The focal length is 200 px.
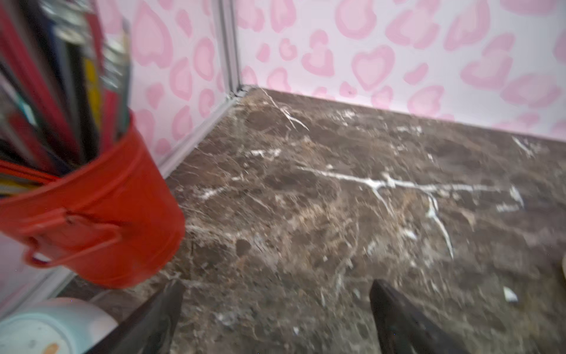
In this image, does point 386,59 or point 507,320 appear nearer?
point 507,320

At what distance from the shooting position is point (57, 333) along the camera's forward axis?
0.392 feet

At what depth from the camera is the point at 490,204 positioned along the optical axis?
23.5 cm

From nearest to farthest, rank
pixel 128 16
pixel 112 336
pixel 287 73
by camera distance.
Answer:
1. pixel 112 336
2. pixel 128 16
3. pixel 287 73

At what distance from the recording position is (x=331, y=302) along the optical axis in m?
0.17

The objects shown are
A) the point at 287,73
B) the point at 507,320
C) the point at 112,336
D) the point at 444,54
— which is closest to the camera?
the point at 112,336

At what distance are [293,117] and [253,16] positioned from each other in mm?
214

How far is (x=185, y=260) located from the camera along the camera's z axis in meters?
0.18

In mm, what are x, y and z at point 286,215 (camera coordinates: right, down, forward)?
(10, 41, 221)

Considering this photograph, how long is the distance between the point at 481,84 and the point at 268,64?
0.39m

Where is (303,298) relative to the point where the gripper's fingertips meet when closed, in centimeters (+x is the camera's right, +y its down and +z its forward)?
(2.2, 4.6, 7.2)

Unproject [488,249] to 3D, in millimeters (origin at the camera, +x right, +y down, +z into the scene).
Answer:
(212, 69, 198)

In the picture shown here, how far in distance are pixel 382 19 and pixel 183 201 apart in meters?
0.41

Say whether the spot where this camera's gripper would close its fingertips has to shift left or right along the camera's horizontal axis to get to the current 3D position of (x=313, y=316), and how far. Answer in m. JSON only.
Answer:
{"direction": "right", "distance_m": 0.030}

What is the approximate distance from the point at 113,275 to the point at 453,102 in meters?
0.54

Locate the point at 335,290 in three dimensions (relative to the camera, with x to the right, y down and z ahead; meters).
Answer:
(0.051, 0.093, 0.172)

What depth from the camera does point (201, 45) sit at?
1.221 feet

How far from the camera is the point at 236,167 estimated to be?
0.889 feet

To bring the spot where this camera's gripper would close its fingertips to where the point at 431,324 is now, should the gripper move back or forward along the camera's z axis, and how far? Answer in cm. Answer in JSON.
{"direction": "back", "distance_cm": 2.8}

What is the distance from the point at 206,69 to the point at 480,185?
1.571ft

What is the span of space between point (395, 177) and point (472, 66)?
0.825ft

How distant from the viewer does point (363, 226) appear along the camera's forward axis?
0.703 ft

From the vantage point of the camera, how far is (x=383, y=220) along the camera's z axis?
219 millimetres

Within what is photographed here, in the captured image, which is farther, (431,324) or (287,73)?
(287,73)

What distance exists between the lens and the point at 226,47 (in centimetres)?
41.3

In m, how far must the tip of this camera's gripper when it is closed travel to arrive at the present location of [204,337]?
0.10

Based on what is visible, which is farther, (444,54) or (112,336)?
(444,54)
